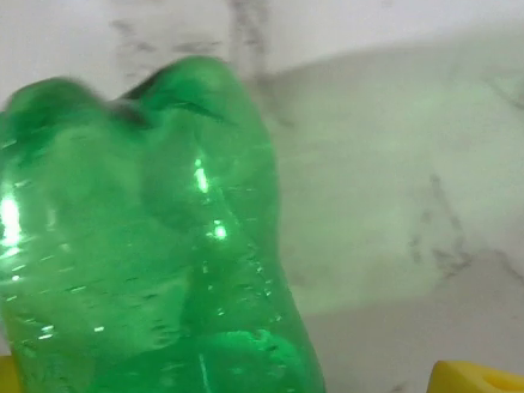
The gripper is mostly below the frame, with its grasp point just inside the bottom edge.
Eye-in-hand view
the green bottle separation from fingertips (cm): 4.0
